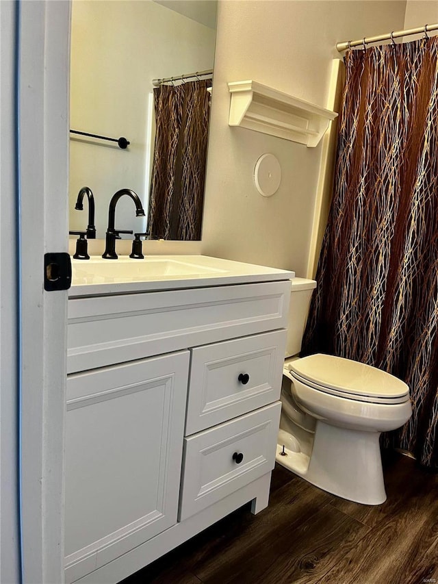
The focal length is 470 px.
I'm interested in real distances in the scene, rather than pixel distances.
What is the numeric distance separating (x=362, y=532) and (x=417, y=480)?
51cm

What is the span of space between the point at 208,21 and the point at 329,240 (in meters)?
1.20

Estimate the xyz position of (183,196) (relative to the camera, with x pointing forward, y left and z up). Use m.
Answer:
(1.80, 0.14, 0.37)

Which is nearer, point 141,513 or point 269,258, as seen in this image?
point 141,513

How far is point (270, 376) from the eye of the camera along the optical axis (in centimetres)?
161

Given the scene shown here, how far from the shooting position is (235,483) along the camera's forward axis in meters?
1.55

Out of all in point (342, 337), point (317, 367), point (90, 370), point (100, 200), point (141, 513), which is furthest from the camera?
point (342, 337)

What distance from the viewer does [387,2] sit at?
2529 millimetres

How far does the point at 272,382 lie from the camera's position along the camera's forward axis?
5.31 ft

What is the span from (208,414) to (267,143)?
1268mm

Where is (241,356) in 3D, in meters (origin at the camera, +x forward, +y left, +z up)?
(1.46, -0.07, -0.20)

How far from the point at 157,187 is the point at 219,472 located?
101 centimetres

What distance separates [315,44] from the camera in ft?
7.27

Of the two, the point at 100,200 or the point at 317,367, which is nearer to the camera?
the point at 100,200

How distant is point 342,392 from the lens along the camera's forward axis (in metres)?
1.79

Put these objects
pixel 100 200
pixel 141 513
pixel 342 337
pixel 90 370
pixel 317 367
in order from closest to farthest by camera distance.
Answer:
pixel 90 370 < pixel 141 513 < pixel 100 200 < pixel 317 367 < pixel 342 337

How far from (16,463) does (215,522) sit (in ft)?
3.56

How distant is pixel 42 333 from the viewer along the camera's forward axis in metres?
0.63

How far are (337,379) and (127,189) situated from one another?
3.59 ft

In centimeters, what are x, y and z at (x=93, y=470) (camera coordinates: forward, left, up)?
(113, 31, -43)

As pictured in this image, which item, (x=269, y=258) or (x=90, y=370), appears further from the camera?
(x=269, y=258)

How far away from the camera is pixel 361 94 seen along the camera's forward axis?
228 centimetres

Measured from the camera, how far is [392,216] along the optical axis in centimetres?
221
